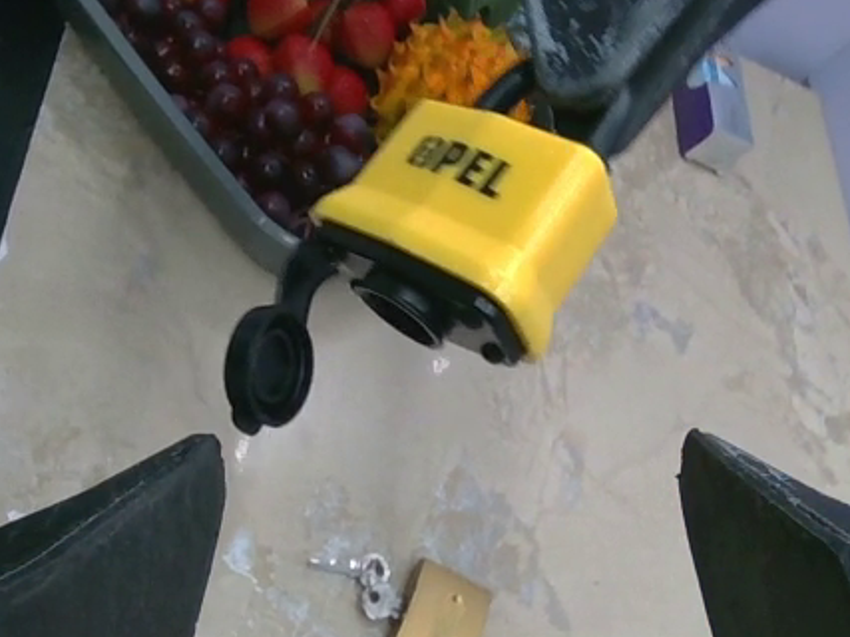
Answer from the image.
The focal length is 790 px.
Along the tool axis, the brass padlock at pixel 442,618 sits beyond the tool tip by 7.6 cm.
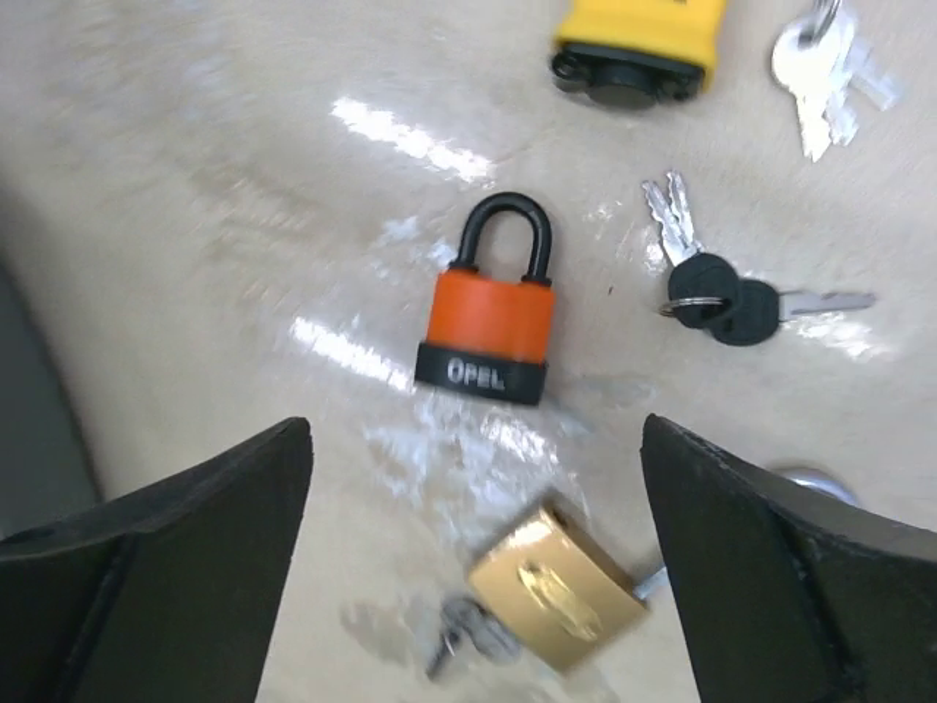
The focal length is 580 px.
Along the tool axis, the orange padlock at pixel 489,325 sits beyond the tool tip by 5.2 cm.
